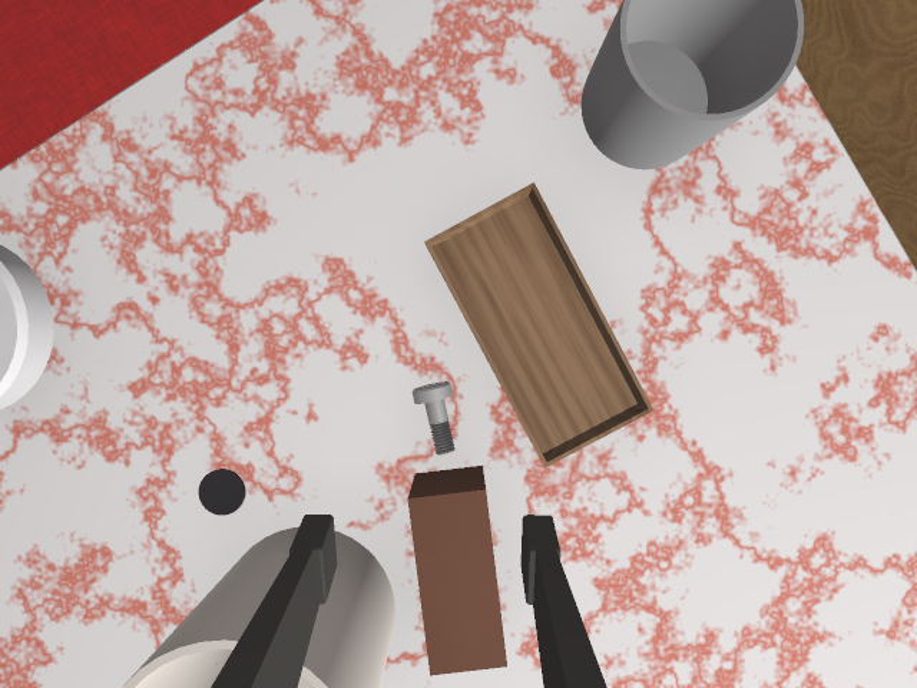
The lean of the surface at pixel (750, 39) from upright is 1 degree.
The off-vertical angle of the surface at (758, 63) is 1 degree.
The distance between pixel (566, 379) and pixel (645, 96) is 0.13 metres.
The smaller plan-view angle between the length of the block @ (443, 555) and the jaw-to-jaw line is 83 degrees.
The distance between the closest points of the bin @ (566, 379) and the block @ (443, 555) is 0.03 metres.
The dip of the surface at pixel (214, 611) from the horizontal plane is 90 degrees.
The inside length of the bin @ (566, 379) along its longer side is 0.12 metres.
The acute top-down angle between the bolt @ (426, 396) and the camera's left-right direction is 78 degrees.
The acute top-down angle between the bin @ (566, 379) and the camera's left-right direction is 62 degrees.
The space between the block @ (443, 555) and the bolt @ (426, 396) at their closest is 0.01 metres.
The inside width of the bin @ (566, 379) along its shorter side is 0.05 metres.
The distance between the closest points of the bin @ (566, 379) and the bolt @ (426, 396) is 0.02 metres.
